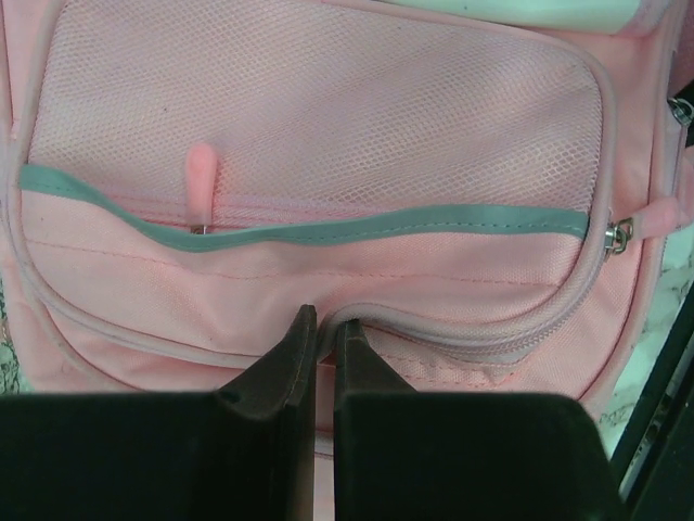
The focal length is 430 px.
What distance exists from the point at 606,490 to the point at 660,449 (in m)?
0.361

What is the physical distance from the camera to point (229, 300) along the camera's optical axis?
0.161 m

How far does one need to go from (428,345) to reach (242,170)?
0.310ft

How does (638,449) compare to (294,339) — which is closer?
(294,339)

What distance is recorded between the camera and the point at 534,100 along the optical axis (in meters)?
0.158

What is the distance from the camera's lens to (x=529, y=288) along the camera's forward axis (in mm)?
147

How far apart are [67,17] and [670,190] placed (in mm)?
234

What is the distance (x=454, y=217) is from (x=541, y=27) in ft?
0.301

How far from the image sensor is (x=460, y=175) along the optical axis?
152 millimetres

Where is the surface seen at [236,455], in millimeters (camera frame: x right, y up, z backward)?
(-11, -19, -43)

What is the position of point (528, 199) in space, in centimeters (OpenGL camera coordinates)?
(6.3, 2.3, -14.9)

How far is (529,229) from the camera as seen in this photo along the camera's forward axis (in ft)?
0.487

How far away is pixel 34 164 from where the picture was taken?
0.151 metres

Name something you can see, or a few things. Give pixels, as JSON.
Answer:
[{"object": "pink mesh pocket", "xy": [326, 109]}]

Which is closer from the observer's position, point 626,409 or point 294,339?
point 294,339

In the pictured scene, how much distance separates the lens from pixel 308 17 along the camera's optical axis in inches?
6.34

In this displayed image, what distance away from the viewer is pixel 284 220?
0.155m

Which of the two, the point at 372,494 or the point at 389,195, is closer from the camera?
the point at 372,494
